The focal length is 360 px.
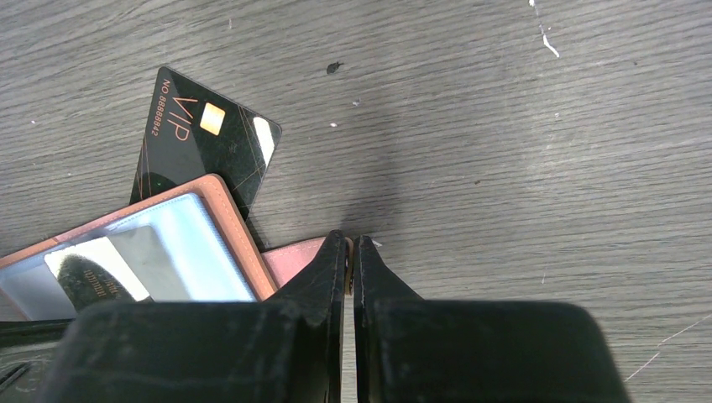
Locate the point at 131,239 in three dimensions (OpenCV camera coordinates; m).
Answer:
(-0.105, 0.017, 0.166)

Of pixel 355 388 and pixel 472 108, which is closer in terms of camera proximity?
pixel 355 388

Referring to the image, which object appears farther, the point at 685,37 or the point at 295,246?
the point at 295,246

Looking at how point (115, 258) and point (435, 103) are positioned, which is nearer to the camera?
point (435, 103)

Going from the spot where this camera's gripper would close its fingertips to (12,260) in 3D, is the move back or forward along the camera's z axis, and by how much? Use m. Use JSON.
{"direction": "forward", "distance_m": 0.041}

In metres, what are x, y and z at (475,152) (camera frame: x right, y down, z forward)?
(0.043, -0.019, 0.133)

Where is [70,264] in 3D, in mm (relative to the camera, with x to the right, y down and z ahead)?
(-143, 30, 178)

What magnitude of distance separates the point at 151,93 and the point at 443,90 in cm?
11.5

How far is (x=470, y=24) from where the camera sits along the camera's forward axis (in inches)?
4.66

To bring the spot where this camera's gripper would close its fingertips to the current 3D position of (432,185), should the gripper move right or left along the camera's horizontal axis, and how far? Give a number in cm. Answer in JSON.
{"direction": "right", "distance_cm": 3.2}

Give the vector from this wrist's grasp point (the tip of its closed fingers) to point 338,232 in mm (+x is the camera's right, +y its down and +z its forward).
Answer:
(-5, -5, 3)

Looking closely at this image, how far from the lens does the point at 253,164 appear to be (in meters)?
0.150

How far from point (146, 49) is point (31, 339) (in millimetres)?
141

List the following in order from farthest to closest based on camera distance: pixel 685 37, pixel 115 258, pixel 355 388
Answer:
pixel 115 258, pixel 685 37, pixel 355 388

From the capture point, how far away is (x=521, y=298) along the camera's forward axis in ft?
0.503

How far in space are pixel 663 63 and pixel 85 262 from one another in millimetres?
250

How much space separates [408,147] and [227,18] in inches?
3.17

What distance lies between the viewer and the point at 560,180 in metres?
0.132

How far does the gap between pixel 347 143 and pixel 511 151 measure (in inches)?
2.39

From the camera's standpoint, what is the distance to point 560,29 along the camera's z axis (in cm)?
11.5

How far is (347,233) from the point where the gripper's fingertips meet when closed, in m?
0.007

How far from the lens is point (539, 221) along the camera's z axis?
13.9cm

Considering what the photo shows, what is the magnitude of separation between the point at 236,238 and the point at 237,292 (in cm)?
2.6

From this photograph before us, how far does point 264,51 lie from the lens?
0.435 ft

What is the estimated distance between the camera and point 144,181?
0.162 m

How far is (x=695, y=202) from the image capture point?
0.127 meters

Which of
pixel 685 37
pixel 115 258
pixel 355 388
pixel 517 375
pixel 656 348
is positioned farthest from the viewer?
pixel 115 258
